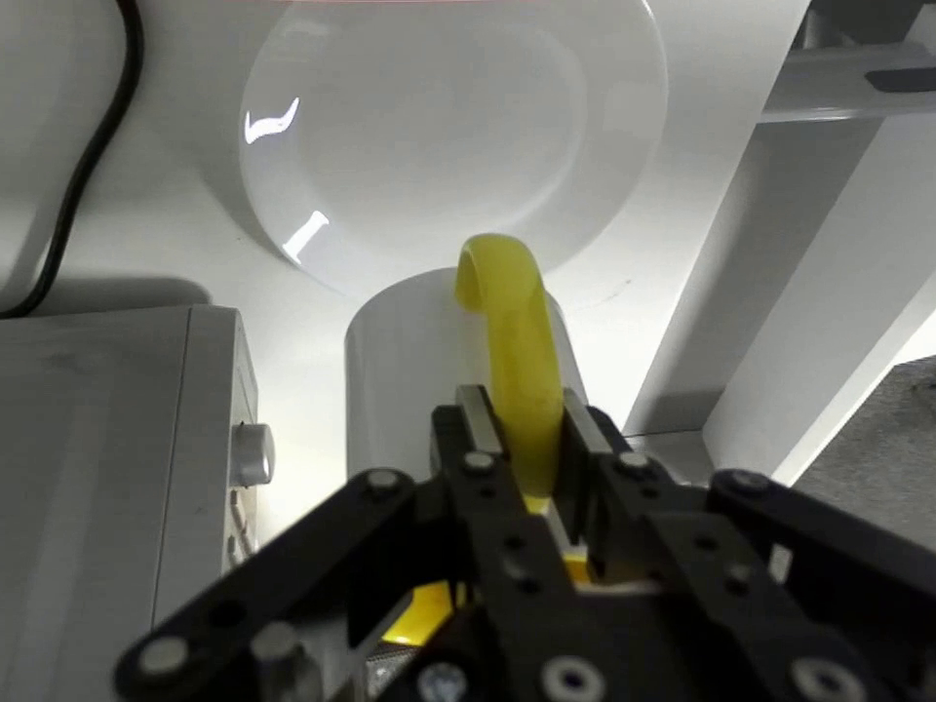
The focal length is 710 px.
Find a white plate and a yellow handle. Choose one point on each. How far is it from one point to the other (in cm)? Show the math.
White plate: at (453, 120), depth ≈ 31.3 cm
Yellow handle: at (500, 291), depth ≈ 17.0 cm
Difference in the image plane ≈ 8.8 cm
Depth difference = 31.3 - 17.0 = 14.3 cm
Straight-line distance = √(difference in the image plane² + depth difference²) = √(8.8² + 14.3²) = 16.8 cm
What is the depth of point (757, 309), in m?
0.753
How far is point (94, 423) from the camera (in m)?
0.312
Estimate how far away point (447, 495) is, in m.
0.126
